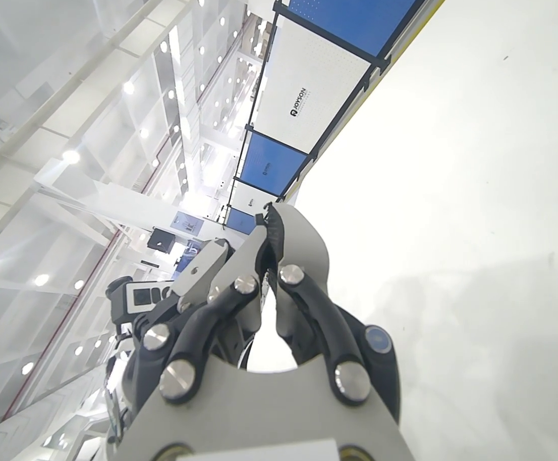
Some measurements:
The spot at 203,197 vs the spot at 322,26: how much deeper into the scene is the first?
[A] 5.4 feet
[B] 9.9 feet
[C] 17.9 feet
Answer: [C] 17.9 feet
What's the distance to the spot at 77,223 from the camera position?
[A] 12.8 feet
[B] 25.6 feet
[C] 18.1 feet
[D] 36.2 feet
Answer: [C] 18.1 feet
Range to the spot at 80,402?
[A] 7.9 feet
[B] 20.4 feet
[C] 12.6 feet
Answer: [B] 20.4 feet
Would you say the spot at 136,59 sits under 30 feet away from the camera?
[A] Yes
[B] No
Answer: [A] Yes
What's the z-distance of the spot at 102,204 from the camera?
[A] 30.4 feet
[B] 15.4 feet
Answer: [B] 15.4 feet
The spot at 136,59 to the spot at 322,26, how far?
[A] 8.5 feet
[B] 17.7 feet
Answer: [B] 17.7 feet
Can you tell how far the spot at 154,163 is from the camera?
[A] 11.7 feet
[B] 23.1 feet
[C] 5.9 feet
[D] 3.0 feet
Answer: [B] 23.1 feet
